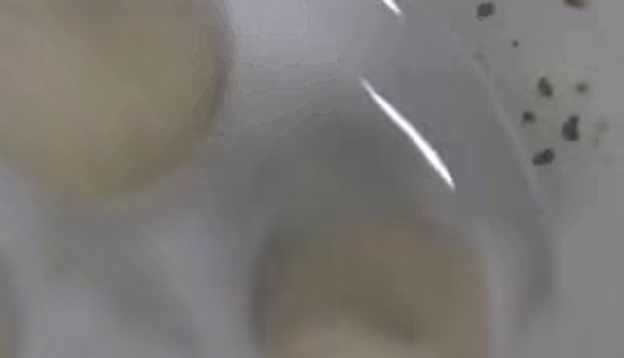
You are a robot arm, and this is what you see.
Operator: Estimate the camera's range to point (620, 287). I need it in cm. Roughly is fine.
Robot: 31 centimetres
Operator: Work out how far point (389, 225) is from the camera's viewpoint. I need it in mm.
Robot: 281 millimetres
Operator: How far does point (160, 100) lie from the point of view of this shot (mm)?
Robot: 268 millimetres
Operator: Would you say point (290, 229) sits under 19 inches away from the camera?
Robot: yes
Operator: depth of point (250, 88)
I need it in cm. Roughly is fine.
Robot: 28 centimetres
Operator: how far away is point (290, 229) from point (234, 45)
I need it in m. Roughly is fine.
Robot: 0.07 metres
